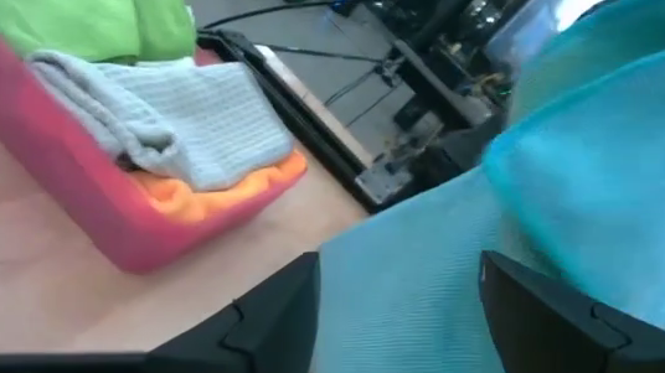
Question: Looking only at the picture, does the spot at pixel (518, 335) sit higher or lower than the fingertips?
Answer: lower

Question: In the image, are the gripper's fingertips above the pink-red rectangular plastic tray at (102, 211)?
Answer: nope

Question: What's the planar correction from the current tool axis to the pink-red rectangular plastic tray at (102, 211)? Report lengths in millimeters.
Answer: left: 175 millimeters / down: 35 millimeters

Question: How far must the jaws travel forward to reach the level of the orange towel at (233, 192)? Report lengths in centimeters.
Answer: 19.1 centimeters

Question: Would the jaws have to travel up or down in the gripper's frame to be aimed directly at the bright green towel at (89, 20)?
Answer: up

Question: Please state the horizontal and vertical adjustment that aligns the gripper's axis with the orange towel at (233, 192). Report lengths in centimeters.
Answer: left: 11.0 centimeters / down: 4.2 centimeters

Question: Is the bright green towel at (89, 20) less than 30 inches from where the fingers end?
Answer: yep

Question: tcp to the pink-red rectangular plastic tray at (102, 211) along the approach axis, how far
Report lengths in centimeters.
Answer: 13.5 centimeters

